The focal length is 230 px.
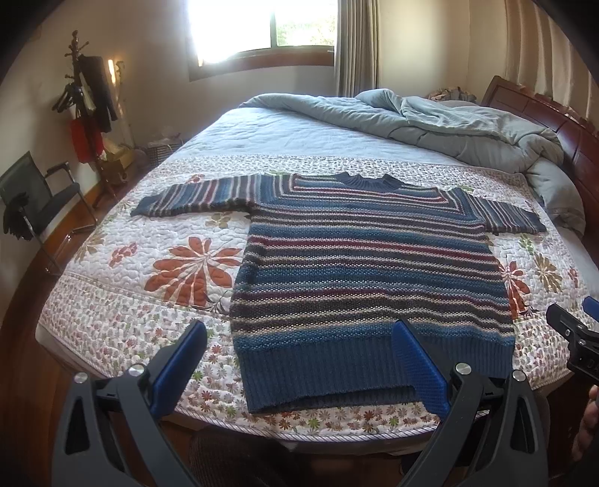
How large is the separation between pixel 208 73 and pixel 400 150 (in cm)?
193.1

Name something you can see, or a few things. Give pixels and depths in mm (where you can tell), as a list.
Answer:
- coat stand [76, 65]
- striped knit sweater [359, 269]: 360 mm
- floral quilt [131, 262]: 375 mm
- rumpled grey duvet [431, 120]: 787 mm
- black chair [33, 199]

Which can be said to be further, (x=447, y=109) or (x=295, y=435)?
(x=447, y=109)

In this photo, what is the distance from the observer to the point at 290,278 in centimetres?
35.1

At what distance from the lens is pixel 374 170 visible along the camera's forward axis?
2.204 feet

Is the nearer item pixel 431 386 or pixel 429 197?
pixel 431 386

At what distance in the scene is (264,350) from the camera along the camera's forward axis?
272mm

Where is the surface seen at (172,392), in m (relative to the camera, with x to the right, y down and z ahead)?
(-0.051, 0.055, 0.070)

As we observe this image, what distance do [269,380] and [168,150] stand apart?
231.5 centimetres

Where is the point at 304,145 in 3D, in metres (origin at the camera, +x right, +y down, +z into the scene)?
(0.023, -0.451, 0.872)

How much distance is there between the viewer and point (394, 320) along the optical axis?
0.978 feet

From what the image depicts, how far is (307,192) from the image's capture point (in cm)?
53.6

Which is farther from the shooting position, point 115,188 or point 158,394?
point 115,188

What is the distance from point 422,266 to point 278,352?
278 mm

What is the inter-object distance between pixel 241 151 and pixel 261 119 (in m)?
0.490

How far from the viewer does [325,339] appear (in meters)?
0.285

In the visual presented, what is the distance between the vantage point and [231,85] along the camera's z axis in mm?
1641

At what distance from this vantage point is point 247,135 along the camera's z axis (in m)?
0.960
